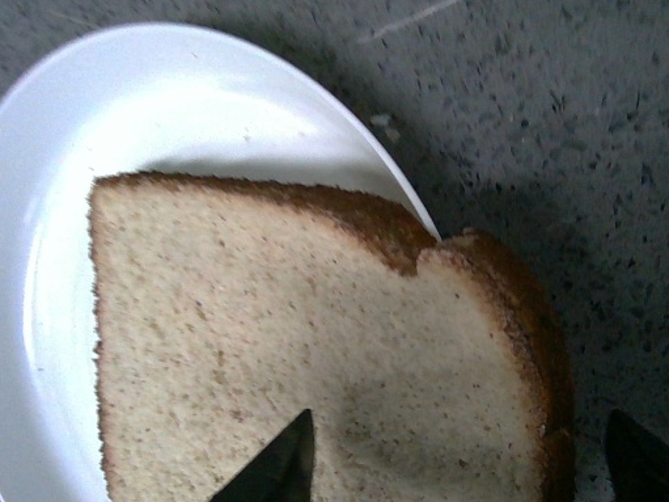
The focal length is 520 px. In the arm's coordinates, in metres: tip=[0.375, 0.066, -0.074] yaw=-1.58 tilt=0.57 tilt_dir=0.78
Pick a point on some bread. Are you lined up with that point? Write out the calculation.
Bread: pixel (257, 303)
Where the gripper would land: (448, 423)
Gap right in the image ≈ -0.046 m
Gap up in the image ≈ 0.021 m
Image right, in the arm's axes = (cos(yaw), sin(yaw)) = (cos(-1.58), sin(-1.58)) = (-0.009, -1.000)
Image up, in the arm's axes = (-sin(yaw), cos(yaw)) = (1.000, -0.009)
Move = gap right × image right + gap up × image up = -0.046 × (-0.009, -1.000) + 0.021 × (1.000, -0.009) = (0.021, 0.046) m
Goal = tip + move = (0.375, 0.066) + (0.021, 0.046) = (0.396, 0.112) m
Distance to move = √(0.021² + 0.046²) = 0.051 m
Lined up (within 0.02 m)? 0.051 ≥ 0.02, so no
